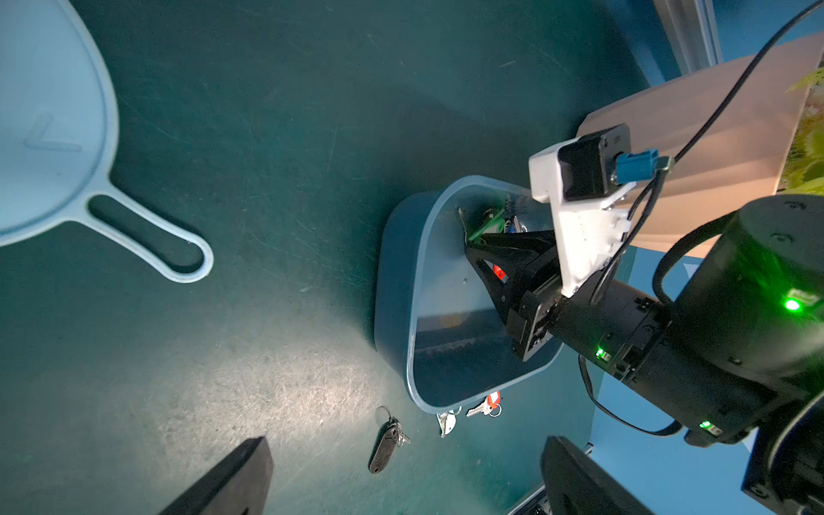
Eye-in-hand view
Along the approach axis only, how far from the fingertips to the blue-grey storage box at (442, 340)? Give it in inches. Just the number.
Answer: 6.9
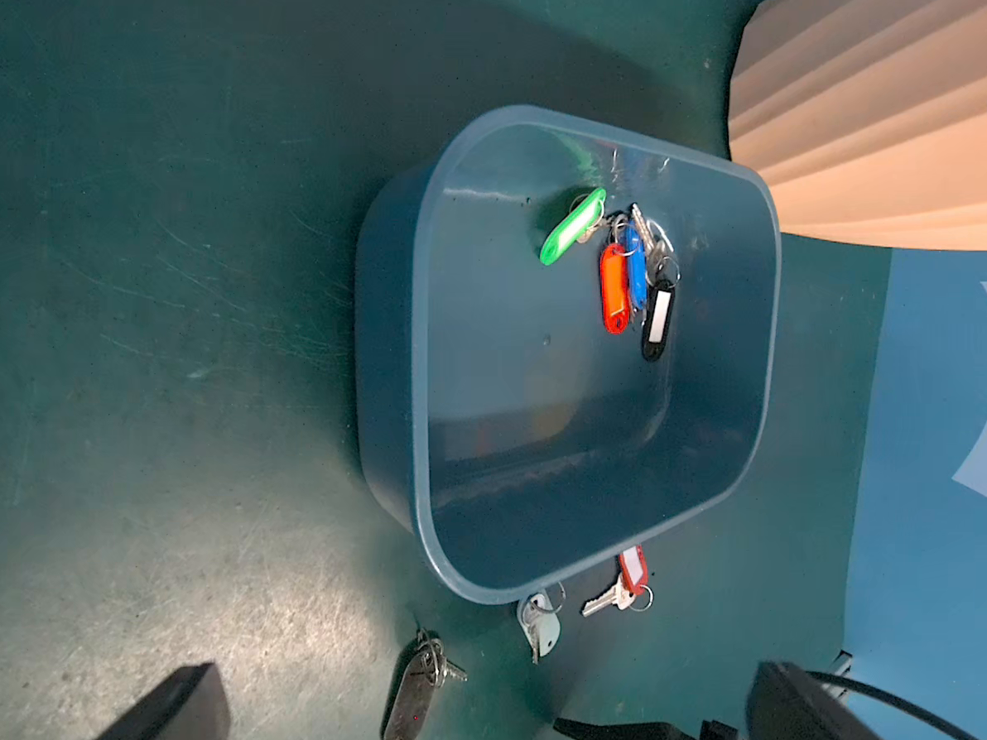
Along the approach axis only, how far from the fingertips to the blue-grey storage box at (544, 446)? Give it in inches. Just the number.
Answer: 7.1
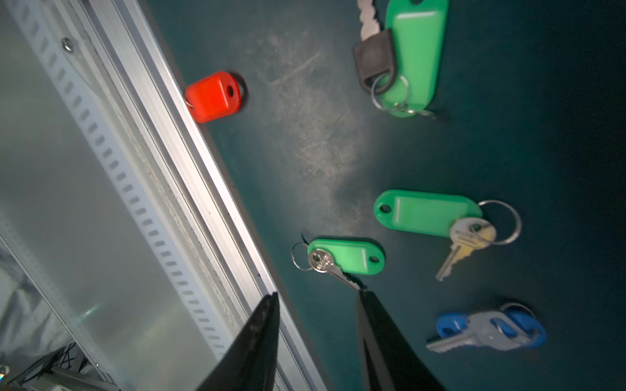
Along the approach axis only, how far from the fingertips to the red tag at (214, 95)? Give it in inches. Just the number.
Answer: 3.0
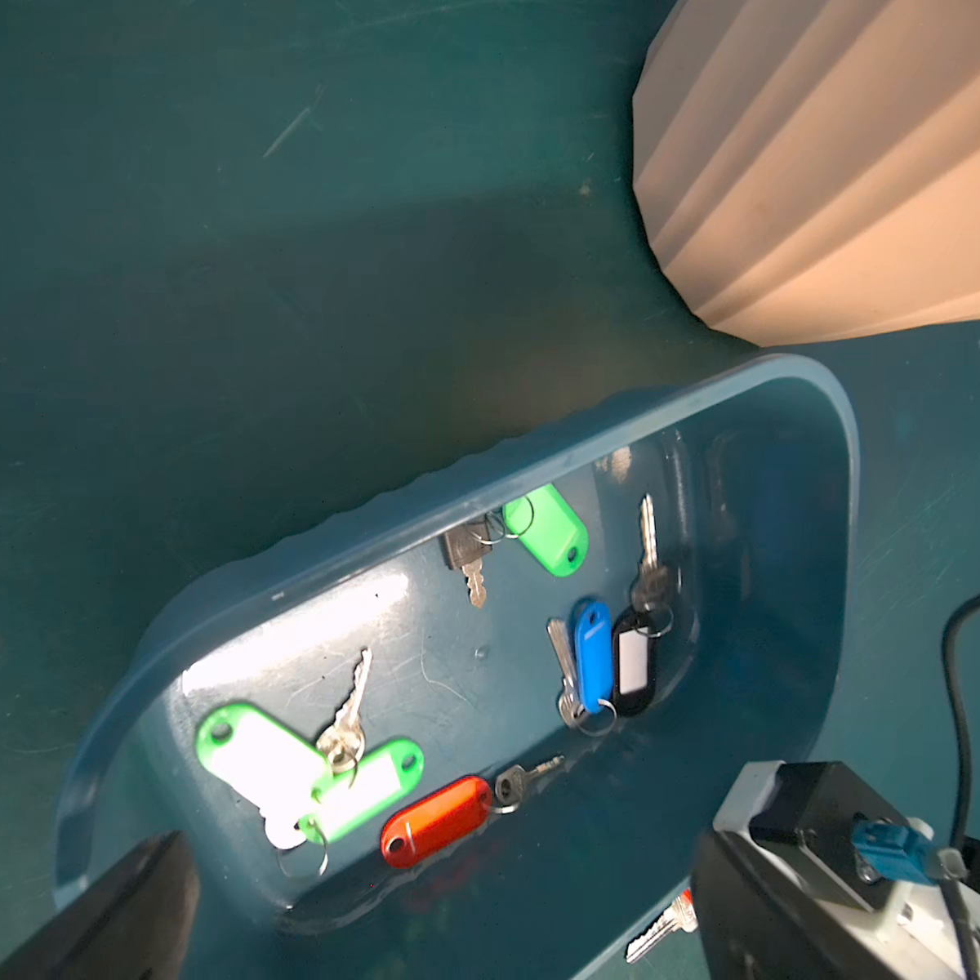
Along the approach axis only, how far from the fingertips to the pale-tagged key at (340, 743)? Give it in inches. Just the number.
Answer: 3.3
